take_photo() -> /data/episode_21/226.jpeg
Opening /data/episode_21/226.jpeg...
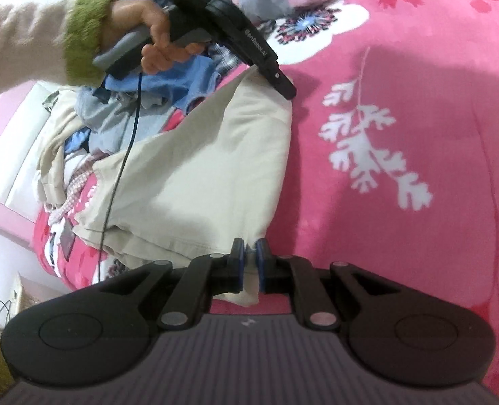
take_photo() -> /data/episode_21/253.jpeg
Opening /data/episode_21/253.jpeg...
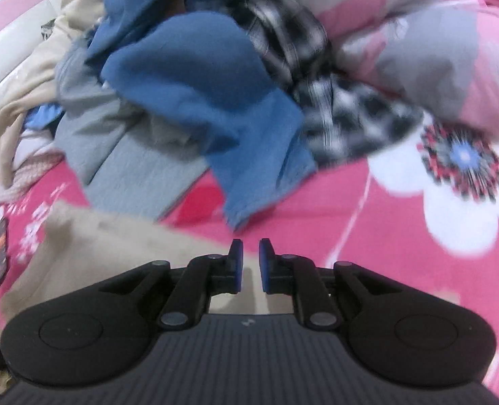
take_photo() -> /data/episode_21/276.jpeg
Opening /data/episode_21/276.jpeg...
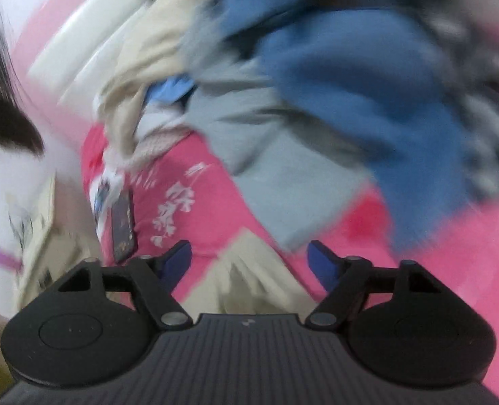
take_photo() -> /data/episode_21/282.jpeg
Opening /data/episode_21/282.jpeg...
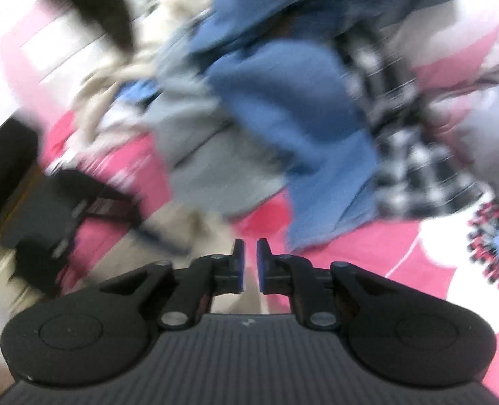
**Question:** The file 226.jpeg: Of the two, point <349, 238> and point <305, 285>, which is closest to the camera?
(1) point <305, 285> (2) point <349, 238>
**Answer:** (1) point <305, 285>

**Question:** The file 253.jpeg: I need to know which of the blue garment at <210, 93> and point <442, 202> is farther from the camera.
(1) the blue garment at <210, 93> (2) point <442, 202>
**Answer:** (1) the blue garment at <210, 93>

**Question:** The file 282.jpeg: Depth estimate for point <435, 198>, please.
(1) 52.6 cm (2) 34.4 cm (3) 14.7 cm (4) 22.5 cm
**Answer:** (4) 22.5 cm

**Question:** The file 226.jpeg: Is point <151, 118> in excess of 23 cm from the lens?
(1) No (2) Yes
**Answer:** (2) Yes

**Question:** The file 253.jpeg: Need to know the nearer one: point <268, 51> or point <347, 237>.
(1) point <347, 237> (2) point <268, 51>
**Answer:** (1) point <347, 237>

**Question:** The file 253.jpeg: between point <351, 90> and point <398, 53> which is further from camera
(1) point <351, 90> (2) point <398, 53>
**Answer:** (1) point <351, 90>

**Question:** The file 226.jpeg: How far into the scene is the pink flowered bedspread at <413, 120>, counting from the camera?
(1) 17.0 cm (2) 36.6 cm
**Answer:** (1) 17.0 cm

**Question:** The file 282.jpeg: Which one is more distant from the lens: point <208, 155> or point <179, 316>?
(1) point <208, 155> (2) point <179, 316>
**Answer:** (1) point <208, 155>

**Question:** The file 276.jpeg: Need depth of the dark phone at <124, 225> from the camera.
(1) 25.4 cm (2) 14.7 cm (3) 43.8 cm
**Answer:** (3) 43.8 cm

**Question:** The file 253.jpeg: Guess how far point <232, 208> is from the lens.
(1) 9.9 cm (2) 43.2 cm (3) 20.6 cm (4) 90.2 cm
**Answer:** (3) 20.6 cm

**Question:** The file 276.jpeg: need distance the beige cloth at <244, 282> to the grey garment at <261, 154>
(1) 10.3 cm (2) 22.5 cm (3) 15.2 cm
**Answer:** (3) 15.2 cm

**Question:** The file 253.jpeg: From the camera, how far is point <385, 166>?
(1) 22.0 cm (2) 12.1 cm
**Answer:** (1) 22.0 cm

